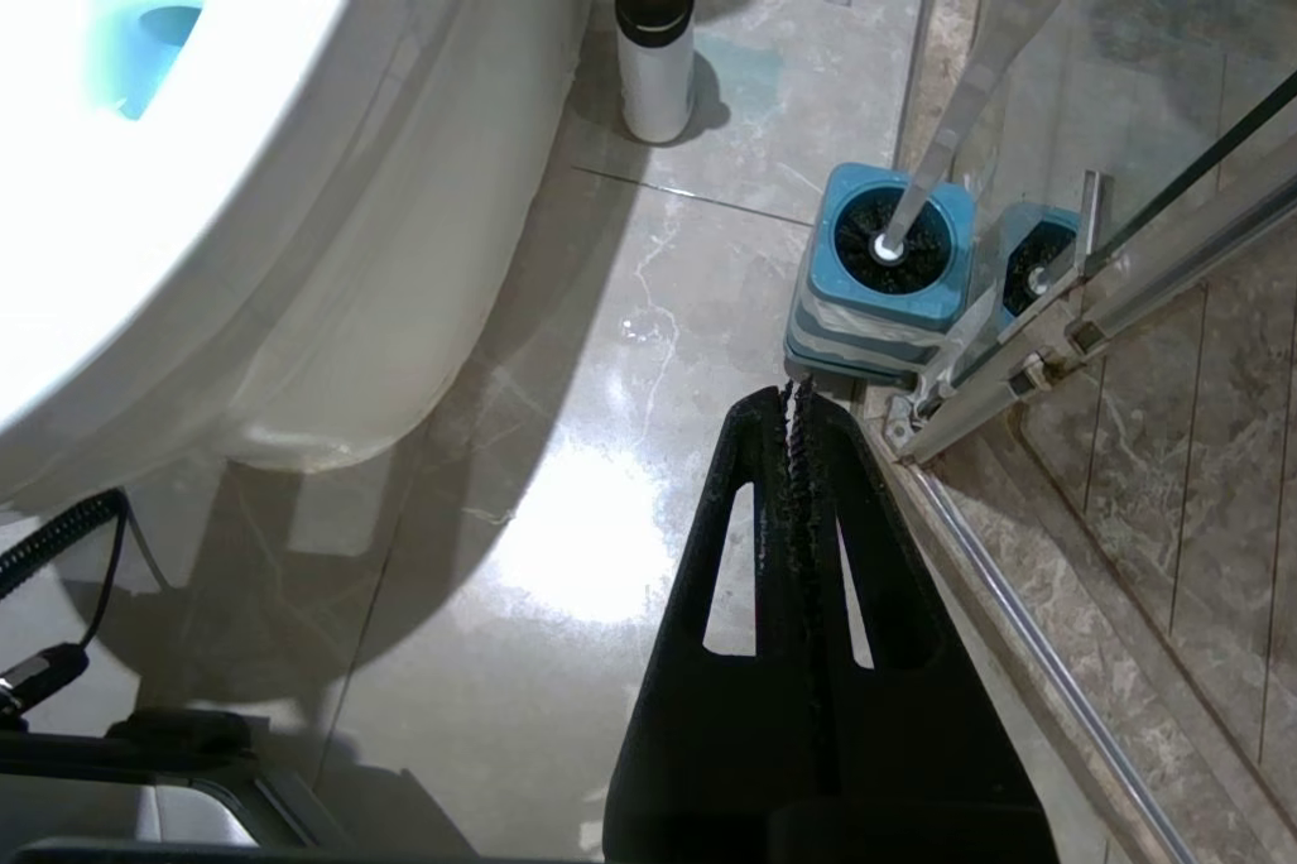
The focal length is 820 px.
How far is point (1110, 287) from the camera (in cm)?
33.2
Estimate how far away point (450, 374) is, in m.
0.662
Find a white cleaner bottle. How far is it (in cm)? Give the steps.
Position in the image: (659, 54)
Endpoints: (620, 72), (692, 72)
Size in pixels = 692 - 620 = 72 px
True size: about 5.8 cm
Depth = focal length * true size / size in pixels = 820 * 5.8 / 72 = 66.1 cm
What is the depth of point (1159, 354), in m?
0.694
